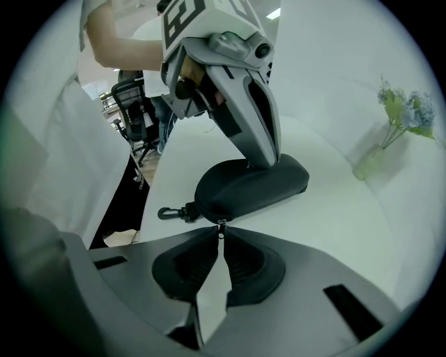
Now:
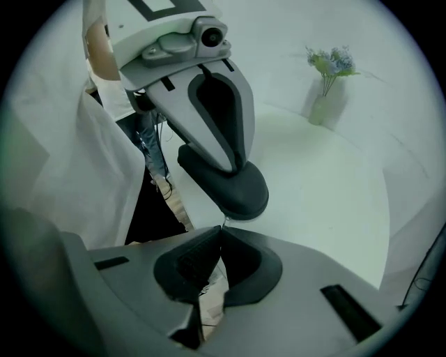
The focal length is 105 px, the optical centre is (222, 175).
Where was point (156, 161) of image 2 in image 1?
hidden
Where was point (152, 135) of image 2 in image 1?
hidden
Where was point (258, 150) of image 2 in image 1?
hidden
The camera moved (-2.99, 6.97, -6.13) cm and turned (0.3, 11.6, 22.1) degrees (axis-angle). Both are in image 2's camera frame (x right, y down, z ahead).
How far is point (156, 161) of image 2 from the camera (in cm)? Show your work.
In image 1: hidden, so can't triangulate
Estimated depth ≈ 95.6 cm
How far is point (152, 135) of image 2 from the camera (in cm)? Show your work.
In image 1: hidden, so can't triangulate
Estimated depth ≈ 80.4 cm
